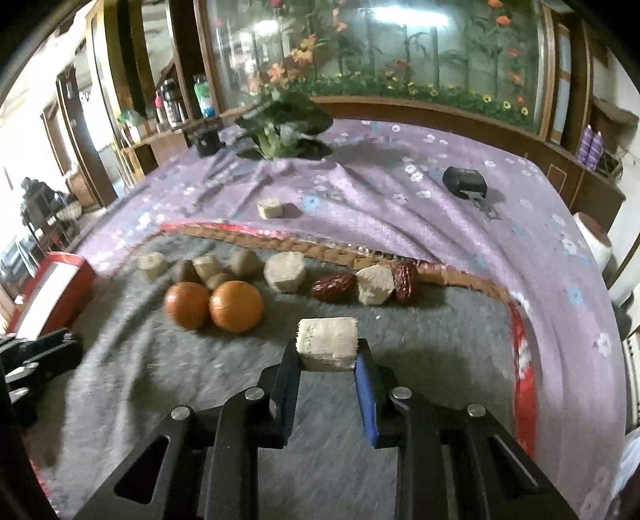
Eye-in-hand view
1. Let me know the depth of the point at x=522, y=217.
approximately 219 mm
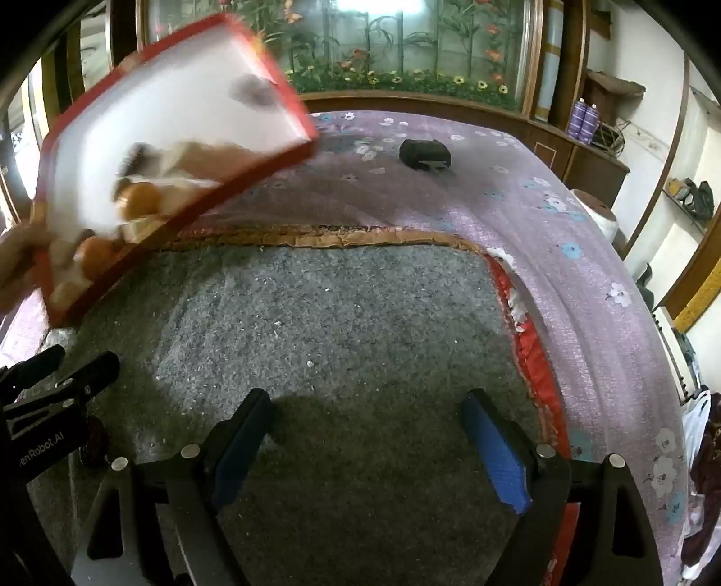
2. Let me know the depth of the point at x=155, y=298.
approximately 150 mm
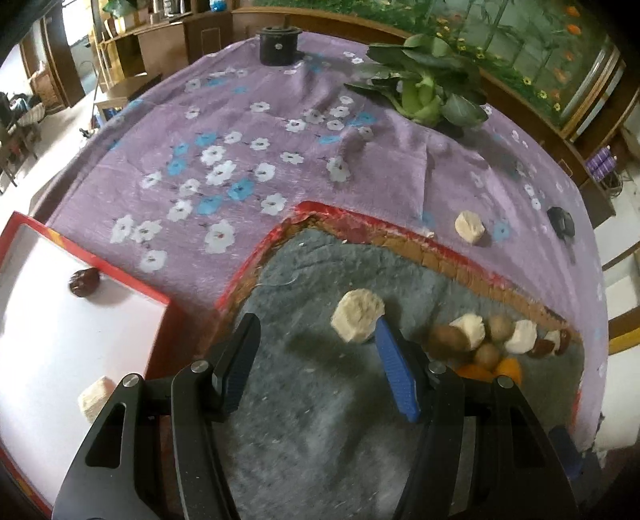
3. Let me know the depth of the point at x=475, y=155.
approximately 229 mm
